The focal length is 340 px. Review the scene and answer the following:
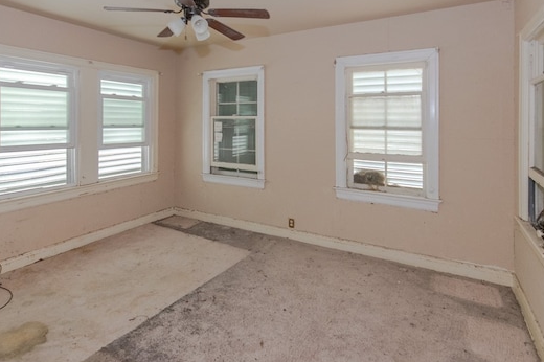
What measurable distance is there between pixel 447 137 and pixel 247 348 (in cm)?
264

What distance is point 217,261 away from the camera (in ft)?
11.9

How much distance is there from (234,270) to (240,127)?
2104mm

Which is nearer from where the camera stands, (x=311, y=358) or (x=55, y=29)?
(x=311, y=358)

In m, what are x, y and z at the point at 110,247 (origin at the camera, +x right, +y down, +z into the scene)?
(-1.93, 0.79, 3.97)

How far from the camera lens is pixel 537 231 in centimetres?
244

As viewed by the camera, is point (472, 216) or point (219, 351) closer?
point (219, 351)

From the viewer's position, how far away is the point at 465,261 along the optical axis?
332 cm

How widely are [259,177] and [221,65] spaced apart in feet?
5.47

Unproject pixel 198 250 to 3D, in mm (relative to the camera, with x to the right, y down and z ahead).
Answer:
(-863, 810, 3907)

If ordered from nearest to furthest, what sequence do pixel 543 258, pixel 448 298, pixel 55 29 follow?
pixel 543 258, pixel 448 298, pixel 55 29

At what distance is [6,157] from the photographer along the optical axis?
3303mm

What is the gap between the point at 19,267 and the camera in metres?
3.38

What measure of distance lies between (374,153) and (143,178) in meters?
3.16

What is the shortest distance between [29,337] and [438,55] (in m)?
4.11

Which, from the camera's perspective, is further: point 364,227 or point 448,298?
point 364,227

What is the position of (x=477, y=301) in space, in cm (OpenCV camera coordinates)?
(170, 100, 282)

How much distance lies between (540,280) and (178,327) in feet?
8.14

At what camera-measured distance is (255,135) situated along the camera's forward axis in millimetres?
4506

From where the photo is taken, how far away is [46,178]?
3.66m

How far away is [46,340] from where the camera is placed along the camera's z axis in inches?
89.3

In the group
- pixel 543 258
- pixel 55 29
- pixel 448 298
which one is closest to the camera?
pixel 543 258

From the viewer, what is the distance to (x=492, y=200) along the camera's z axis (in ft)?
10.4
